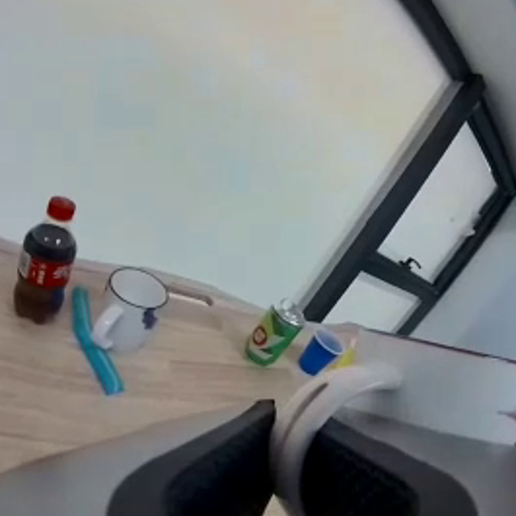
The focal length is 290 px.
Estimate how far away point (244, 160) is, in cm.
86.5
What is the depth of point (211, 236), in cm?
95.1
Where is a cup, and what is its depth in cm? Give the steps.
Position in the image: (127, 322)
Edges: (108, 304), (157, 320)
Apparent span = sqrt((157 - 108)**2 + (320 - 304)**2) = 52 px
Physical span ~ 5.9 cm
Depth = focal length * physical span / apparent span = 290 * 5.9 / 52 = 32.9 cm
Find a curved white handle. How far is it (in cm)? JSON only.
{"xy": [330, 392], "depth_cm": 9.3}
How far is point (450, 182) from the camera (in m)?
1.29
